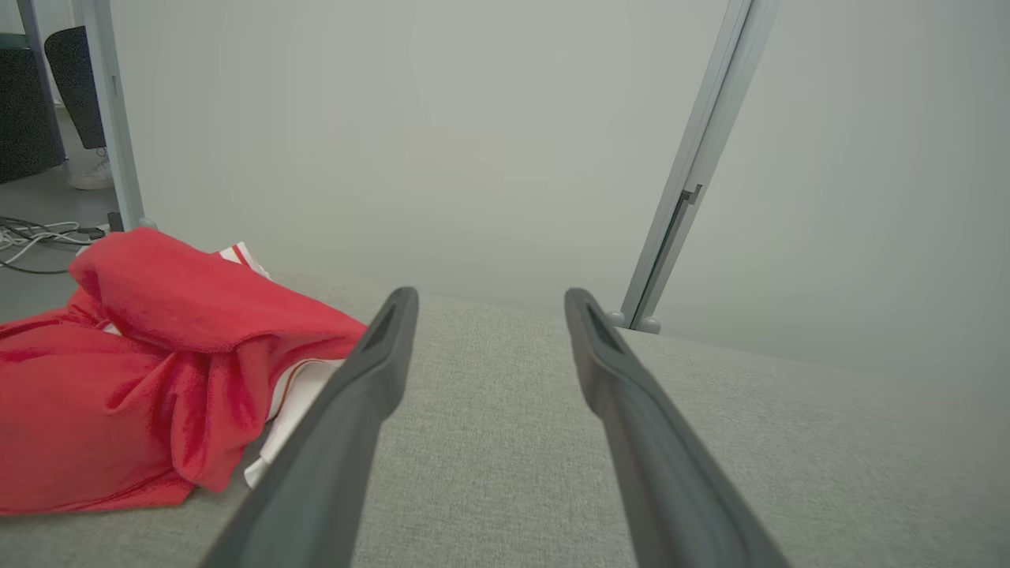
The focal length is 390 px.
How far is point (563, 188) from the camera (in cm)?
65.6
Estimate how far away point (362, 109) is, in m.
0.63
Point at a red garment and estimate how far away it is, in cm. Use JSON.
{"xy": [135, 409], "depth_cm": 18.1}
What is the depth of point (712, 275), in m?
0.70
